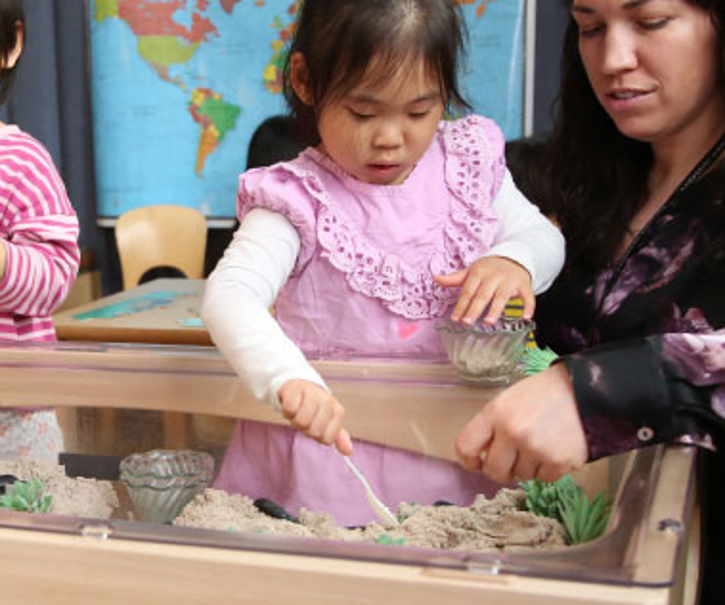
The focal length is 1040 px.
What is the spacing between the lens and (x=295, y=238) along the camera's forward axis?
1271 millimetres

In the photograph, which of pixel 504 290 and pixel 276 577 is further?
pixel 504 290

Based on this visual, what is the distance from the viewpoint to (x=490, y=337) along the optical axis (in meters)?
1.08

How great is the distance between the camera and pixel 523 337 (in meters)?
1.11

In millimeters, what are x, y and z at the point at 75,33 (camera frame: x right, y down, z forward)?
(-1129, -1058, 3977)

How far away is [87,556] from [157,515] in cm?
29

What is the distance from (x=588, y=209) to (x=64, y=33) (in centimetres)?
320

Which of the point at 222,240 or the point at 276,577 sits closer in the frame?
the point at 276,577

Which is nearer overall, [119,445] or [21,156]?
[119,445]

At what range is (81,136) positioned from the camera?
4.05 meters

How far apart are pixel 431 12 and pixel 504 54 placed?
2.56 metres

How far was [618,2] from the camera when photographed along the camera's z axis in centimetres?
107

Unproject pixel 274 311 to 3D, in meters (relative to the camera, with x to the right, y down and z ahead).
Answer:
(-0.11, 0.01, 1.29)

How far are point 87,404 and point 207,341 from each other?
15cm

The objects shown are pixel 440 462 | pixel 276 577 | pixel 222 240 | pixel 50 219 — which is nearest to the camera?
pixel 276 577

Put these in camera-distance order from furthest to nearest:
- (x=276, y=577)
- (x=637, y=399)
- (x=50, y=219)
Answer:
1. (x=50, y=219)
2. (x=637, y=399)
3. (x=276, y=577)

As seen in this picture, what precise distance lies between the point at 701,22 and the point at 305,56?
1.44ft

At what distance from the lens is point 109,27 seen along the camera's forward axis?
154 inches

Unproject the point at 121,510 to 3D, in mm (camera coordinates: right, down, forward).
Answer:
(-223, 192, 961)

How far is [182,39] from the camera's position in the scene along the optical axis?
3.87m

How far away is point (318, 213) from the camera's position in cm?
127

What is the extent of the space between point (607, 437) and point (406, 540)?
184 mm

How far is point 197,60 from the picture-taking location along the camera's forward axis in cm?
388
